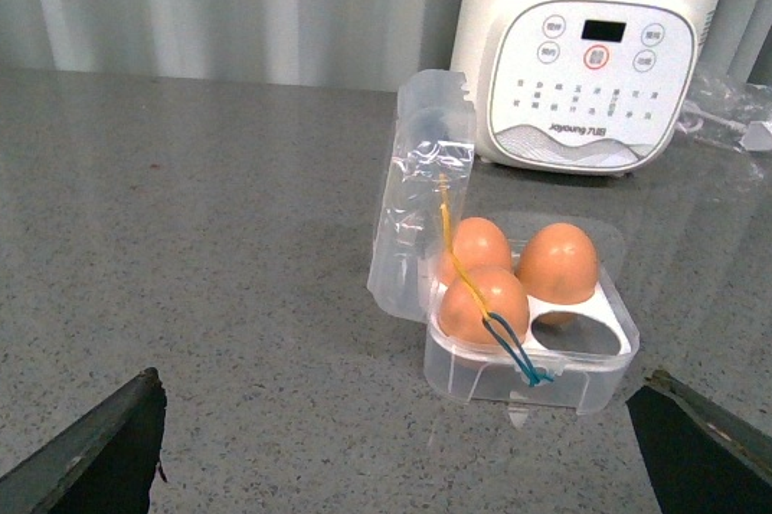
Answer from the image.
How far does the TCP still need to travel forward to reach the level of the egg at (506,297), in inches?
6.0 inches forward.
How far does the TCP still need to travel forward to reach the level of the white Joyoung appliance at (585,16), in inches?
16.0 inches forward.
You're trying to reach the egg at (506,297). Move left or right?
Right.
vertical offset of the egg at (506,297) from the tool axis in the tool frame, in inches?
The gripper should go 3.0 inches down.
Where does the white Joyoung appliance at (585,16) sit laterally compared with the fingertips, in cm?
Something like 17.8 centimetres to the right.
